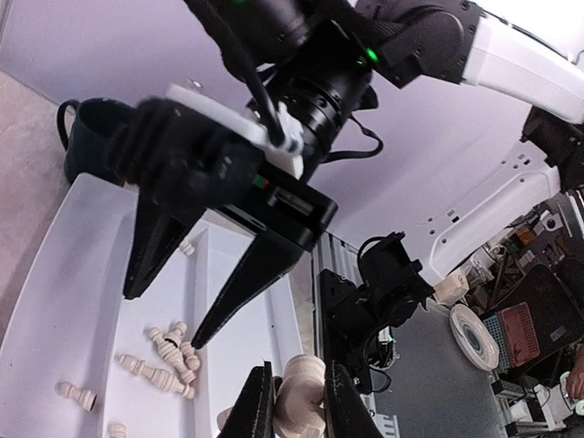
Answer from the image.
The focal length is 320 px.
Prompt: The point at x=548, y=127 and the point at x=190, y=236: which of them is farther from the lens?
Response: the point at x=190, y=236

Prompt: How far is the point at x=546, y=401 from where the picture was taken?
Response: approximately 60.5 centimeters

Prompt: I'd like the distance from the camera to the point at x=414, y=205.
Response: approximately 58.5 centimeters

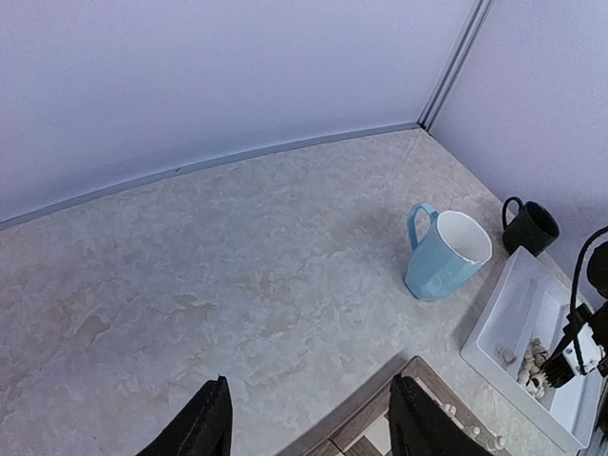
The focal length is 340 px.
Prompt: The point at x=261, y=332 and the point at x=358, y=15: which of them is farther from the lens?
Response: the point at x=358, y=15

Prompt: How far is the point at x=69, y=298 from where the picture was taken?
Response: approximately 31.5 centimeters

Prompt: I'd like the distance from the camera to the point at x=328, y=206.
Response: approximately 51.3 centimeters

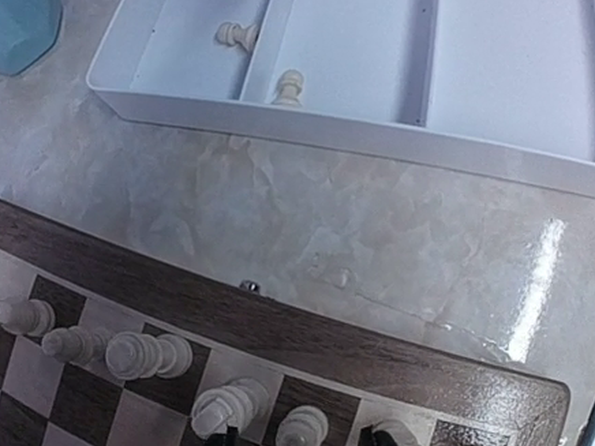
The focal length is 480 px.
Prompt: The point at x=505, y=340 and the point at x=440, y=398: which of them is farther from the lens?
Response: the point at x=505, y=340

Prompt: How far is the point at x=36, y=115 from where the picture was taken?
Response: approximately 25.5 centimeters

Prompt: I'd like the distance from the camera to the point at x=25, y=131.
Response: approximately 25.3 centimeters

